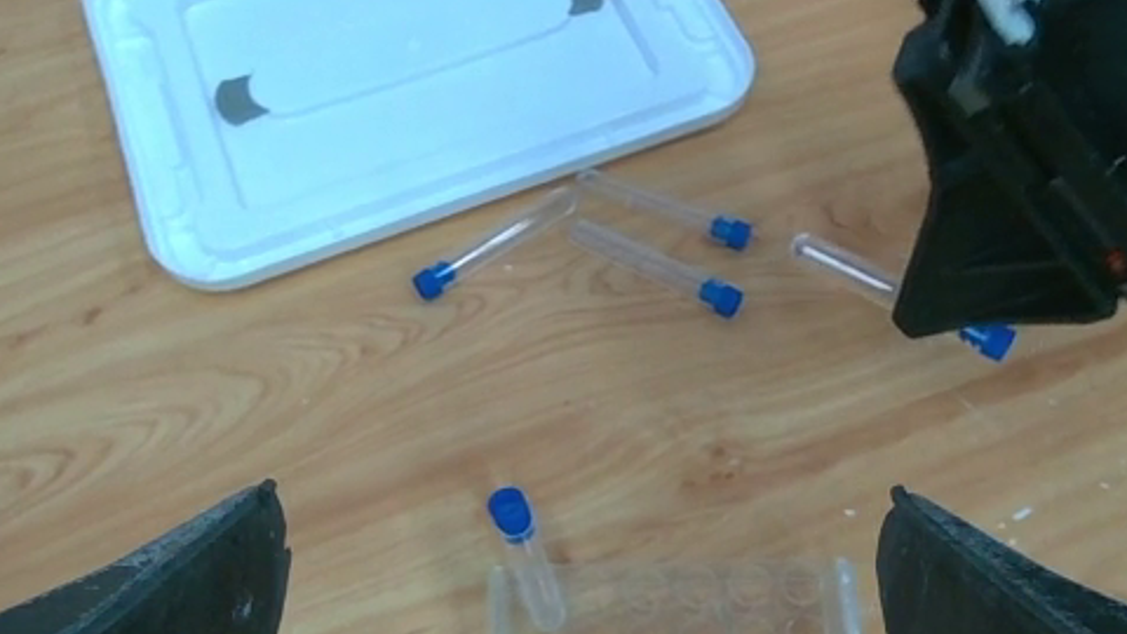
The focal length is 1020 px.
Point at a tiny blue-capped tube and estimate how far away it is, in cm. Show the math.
Location: (599, 238)
Endpoints: (573, 223), (741, 307)
Size in pixels = sqrt((741 - 573)^2 + (307 - 223)^2) = 188 px
Real size: about 8.8 cm
Distance = focal length * real size / size in pixels = 1020 * 8.8 / 188 = 47.7 cm
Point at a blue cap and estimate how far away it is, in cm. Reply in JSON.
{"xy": [515, 513], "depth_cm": 39.5}
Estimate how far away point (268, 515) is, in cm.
13.9
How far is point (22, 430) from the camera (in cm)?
42.8
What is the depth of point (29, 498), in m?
0.415
